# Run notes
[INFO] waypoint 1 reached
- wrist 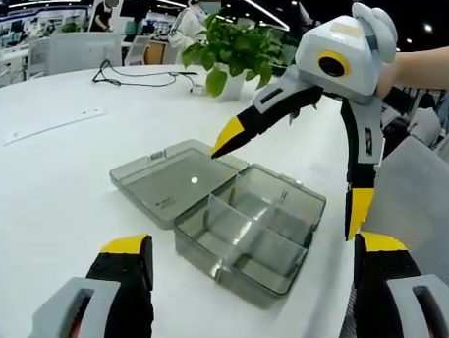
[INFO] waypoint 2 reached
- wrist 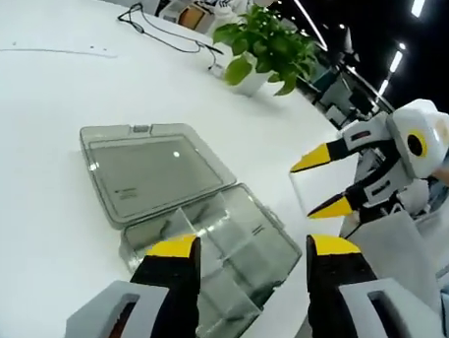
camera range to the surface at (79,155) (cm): 19.0
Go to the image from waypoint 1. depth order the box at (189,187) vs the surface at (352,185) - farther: box at (189,187)
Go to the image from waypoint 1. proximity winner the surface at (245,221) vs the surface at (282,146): surface at (245,221)
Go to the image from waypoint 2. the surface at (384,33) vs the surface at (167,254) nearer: surface at (167,254)
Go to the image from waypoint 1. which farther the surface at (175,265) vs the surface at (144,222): surface at (144,222)
